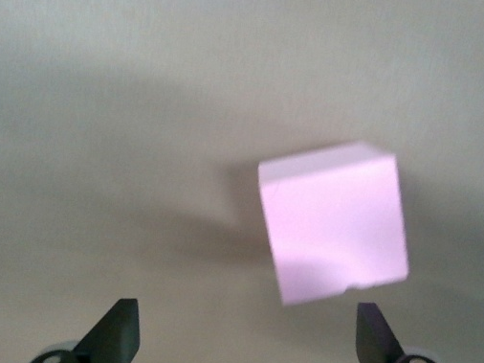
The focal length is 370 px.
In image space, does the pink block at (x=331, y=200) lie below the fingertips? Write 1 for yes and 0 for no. 0.
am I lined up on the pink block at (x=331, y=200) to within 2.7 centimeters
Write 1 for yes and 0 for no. 0
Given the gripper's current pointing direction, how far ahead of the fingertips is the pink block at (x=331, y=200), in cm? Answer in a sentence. The approach-axis offset between the TCP and the pink block at (x=331, y=200) is 1.0 centimeters.
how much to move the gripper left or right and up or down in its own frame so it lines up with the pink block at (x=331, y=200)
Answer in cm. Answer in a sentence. To center the pink block at (x=331, y=200) on the tool axis, the gripper moves 3.8 centimeters right and 5.2 centimeters up.
